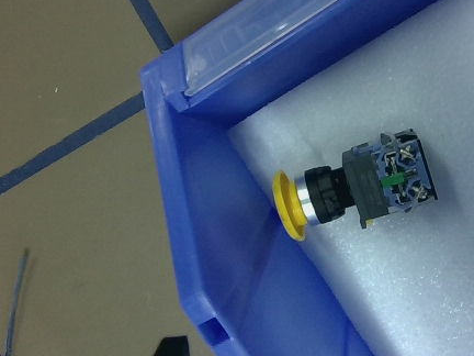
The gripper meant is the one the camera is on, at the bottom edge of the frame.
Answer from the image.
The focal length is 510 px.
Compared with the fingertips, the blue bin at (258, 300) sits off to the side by 3.1 cm left.
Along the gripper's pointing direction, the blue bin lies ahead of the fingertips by 6.3 cm.
